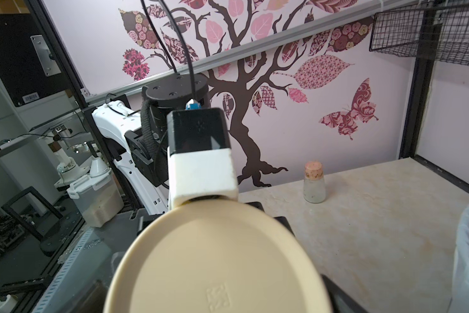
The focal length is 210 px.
teleop check: sideways distance from claw to the lid at 217,296 (inches)? -> right: 0.1 inches
Compute the depth of the lid at 217,296 in camera coordinates. Use inches. -> 2.9 inches
